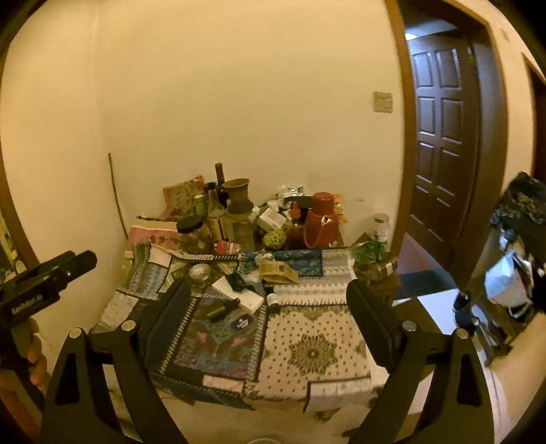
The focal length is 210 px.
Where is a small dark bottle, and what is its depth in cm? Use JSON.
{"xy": [221, 308], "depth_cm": 47.7}
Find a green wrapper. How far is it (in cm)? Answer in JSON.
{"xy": [370, 251], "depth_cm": 78.4}
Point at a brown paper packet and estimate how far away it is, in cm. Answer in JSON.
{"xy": [278, 271], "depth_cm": 51.2}
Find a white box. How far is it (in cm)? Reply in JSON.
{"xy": [242, 295], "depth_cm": 51.6}
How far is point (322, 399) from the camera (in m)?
0.279
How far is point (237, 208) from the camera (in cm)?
64.9
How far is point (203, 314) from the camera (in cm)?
48.6
